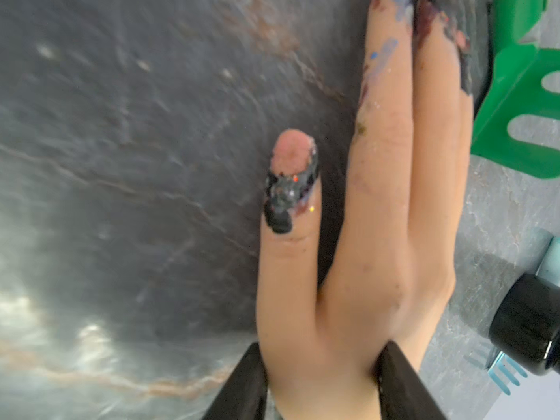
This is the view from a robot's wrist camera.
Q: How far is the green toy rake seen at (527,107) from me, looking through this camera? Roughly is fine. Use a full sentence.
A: The green toy rake seen at (527,107) has a depth from the camera of 4 in.
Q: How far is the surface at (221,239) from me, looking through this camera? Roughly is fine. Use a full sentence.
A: The surface at (221,239) has a depth from the camera of 3 in.
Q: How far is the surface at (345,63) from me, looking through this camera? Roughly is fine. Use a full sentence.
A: The surface at (345,63) has a depth from the camera of 3 in.
